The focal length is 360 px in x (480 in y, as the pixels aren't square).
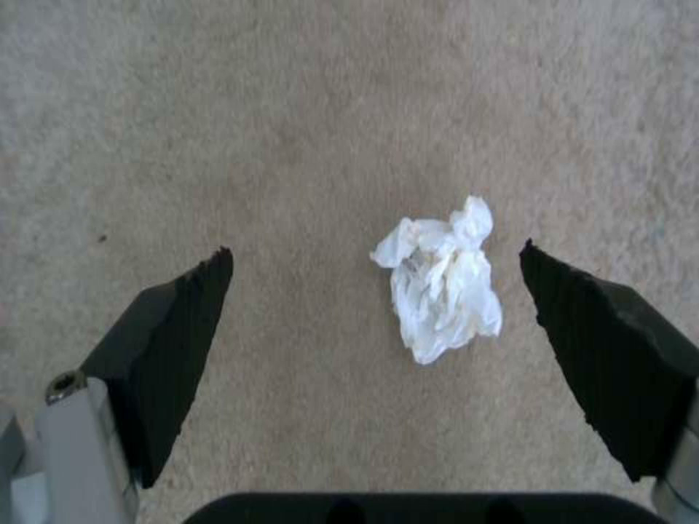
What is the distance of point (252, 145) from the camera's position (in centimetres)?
21.9

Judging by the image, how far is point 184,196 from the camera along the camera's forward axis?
0.692 feet

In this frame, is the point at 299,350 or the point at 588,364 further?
the point at 299,350

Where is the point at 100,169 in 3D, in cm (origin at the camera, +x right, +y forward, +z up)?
(-14.6, 20.6, 4.1)

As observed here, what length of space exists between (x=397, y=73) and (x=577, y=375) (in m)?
0.184

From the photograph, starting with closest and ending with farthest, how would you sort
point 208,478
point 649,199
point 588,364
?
point 588,364 → point 208,478 → point 649,199

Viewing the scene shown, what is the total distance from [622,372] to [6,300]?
27.6cm

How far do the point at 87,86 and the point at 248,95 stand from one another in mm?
93

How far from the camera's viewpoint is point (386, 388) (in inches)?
8.58

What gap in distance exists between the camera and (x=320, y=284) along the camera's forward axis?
0.714 ft

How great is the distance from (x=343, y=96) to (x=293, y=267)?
8.9 centimetres

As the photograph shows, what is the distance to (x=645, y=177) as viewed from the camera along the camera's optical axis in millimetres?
255

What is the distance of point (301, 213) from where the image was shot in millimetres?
220

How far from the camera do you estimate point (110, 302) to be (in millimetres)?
201

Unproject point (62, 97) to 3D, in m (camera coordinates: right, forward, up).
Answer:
(-0.168, 0.206, 0.072)

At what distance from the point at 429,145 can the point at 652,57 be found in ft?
0.601

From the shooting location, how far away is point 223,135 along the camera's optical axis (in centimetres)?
21.7

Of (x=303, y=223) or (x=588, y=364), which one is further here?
(x=303, y=223)

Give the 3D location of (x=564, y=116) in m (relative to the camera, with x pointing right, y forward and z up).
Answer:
(0.151, 0.250, 0.078)

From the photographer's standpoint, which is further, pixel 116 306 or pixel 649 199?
pixel 649 199

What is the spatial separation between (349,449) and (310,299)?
0.235 ft

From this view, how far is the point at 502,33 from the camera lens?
0.814 ft

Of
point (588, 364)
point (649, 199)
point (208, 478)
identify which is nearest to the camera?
point (588, 364)
